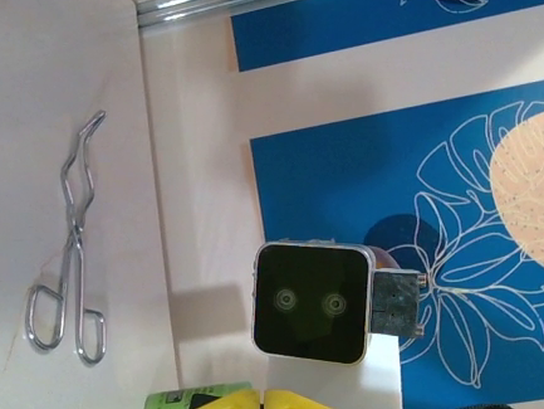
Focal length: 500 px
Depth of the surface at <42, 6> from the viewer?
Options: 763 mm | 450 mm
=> 450 mm
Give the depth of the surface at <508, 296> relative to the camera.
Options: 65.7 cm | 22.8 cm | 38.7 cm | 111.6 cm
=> 65.7 cm
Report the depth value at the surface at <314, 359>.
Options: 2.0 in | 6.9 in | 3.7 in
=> 6.9 in
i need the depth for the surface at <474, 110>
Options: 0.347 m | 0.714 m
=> 0.714 m
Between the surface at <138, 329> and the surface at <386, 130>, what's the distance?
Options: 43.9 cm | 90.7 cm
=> 43.9 cm
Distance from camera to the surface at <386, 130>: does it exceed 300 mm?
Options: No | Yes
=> Yes
